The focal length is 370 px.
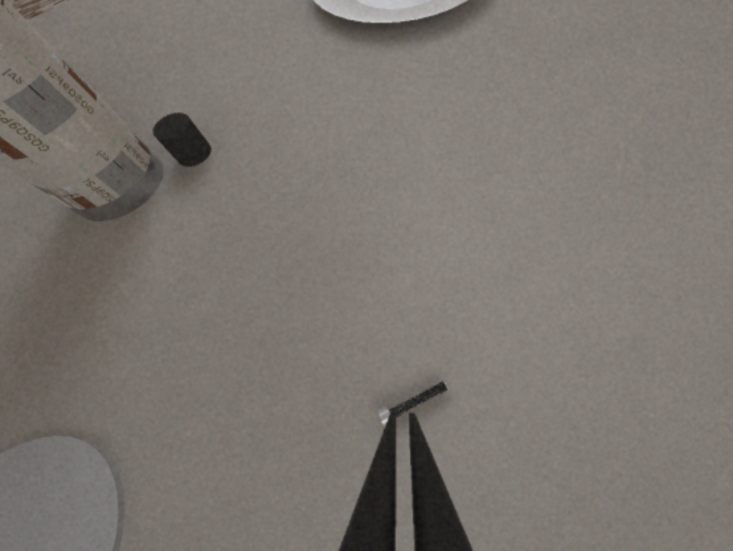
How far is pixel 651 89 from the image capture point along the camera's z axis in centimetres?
24.7

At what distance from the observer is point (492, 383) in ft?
0.609

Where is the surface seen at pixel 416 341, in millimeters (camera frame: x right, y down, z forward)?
(29, 36, 204)

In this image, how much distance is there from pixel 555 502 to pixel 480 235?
0.141 meters

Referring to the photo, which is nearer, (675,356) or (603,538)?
(603,538)

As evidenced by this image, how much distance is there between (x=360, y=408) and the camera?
19.5 centimetres

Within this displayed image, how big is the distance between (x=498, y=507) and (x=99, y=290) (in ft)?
0.873

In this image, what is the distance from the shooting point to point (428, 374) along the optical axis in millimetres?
195

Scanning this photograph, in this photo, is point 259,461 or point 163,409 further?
point 163,409

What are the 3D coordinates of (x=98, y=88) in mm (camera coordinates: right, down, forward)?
(-248, -177, 373)

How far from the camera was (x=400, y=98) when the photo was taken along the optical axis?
0.293 meters

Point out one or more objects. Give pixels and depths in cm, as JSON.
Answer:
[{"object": "bottle", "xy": [29, 100], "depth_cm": 21.5}, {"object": "coaster", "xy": [31, 531], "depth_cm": 20.0}, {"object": "bolt", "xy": [410, 403], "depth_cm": 18.4}, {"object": "cap", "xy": [181, 139], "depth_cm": 28.0}]

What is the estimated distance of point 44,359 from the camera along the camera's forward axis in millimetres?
247

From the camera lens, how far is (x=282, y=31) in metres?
0.366

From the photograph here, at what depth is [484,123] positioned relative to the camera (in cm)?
26.4

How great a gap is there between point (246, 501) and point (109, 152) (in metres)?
0.227

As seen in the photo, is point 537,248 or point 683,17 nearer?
point 537,248

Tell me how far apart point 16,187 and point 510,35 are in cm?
42.7
